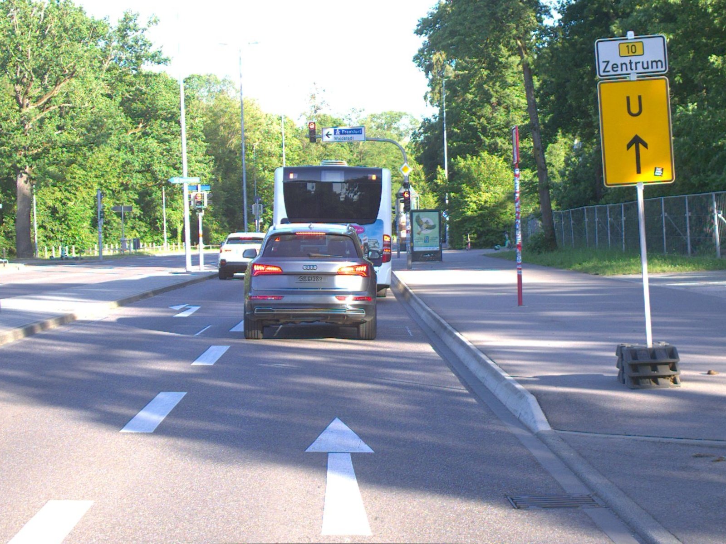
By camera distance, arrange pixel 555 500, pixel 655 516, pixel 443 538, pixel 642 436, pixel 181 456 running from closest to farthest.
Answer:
pixel 443 538
pixel 655 516
pixel 555 500
pixel 181 456
pixel 642 436

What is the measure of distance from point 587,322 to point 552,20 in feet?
140

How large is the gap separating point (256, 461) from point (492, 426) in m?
2.64

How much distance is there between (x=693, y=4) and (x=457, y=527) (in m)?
38.5

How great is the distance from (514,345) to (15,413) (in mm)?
7139

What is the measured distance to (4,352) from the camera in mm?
19018

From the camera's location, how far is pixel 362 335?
75.1 feet

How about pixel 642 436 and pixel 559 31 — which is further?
pixel 559 31

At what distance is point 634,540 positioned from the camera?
8022mm

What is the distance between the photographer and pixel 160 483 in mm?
9399

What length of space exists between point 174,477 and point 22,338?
470 inches

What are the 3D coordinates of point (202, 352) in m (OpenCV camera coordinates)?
(-2.00, 1.00, 19.29)

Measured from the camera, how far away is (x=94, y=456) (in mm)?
10496

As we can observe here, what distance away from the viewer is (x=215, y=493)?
9.15 metres

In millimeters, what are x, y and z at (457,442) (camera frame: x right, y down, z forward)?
(694, 1245, 11415)

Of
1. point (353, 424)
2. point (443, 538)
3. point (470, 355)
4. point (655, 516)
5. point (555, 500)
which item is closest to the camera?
point (443, 538)

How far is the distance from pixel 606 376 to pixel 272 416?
3.38 meters

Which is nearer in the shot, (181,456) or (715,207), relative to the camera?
(181,456)

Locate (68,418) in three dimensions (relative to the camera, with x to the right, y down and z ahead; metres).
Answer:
(-2.38, 1.18, 12.53)

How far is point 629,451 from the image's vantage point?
1070 centimetres

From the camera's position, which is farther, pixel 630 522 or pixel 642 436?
pixel 642 436

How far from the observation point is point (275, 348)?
2017 centimetres

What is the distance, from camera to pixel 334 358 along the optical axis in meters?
18.6
